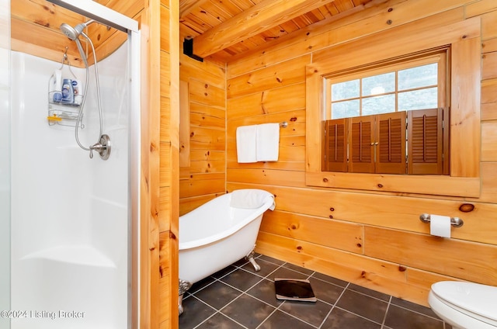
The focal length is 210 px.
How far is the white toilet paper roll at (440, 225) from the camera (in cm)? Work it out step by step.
Endpoints: (440, 215), (440, 237)
Physical size ≈ 14.5 cm
Size in pixels = 237 - 215 = 22 px
Depth = focal length * physical size / size in pixels = 210 * 14.5 / 22 = 138.4 cm
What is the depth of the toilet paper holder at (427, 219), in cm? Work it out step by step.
Endpoints: (419, 217), (463, 223)
Physical size ≈ 29.5 cm
Size in pixels = sqrt((463 - 419)^2 + (223 - 217)^2) = 44 px
Depth = focal length * physical size / size in pixels = 210 * 29.5 / 44 = 140.8 cm
